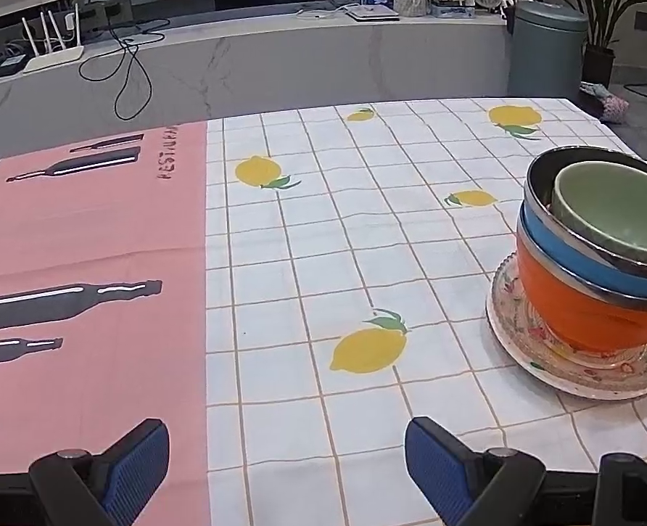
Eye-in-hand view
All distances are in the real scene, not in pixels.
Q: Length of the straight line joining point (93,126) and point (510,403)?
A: 1.617 metres
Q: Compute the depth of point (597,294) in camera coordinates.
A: 0.266 metres
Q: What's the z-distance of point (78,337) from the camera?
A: 0.375 metres
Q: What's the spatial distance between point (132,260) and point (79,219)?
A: 0.112 metres
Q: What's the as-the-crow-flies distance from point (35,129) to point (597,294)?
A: 1.735 metres
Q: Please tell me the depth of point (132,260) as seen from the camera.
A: 0.448 metres
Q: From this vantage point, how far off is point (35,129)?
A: 1.547 metres
